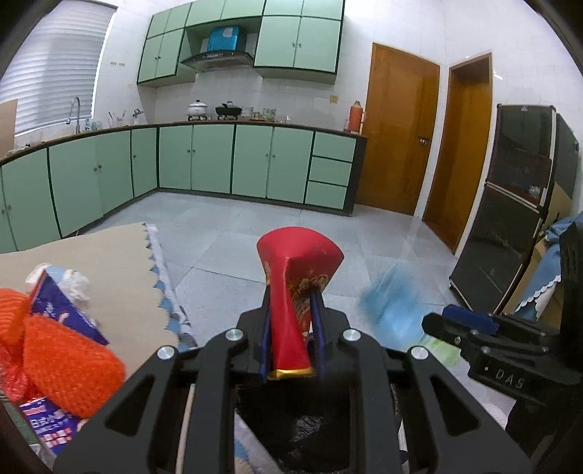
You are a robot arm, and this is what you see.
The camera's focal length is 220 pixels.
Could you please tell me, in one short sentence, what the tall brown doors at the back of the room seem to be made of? They seem to be made of wood.
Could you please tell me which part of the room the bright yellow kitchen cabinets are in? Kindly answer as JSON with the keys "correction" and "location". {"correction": "The kitchen cabinets are pale green, not bright yellow.", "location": "along the back and left walls"}
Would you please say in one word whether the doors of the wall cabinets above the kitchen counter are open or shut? Shut
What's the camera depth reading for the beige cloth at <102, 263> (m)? Around 0.26 m.
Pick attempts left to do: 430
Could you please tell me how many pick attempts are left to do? 430 pick attempts
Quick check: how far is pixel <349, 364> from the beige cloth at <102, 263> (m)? Around 0.38 m.
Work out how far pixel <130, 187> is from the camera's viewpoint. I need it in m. Around 1.74 m.
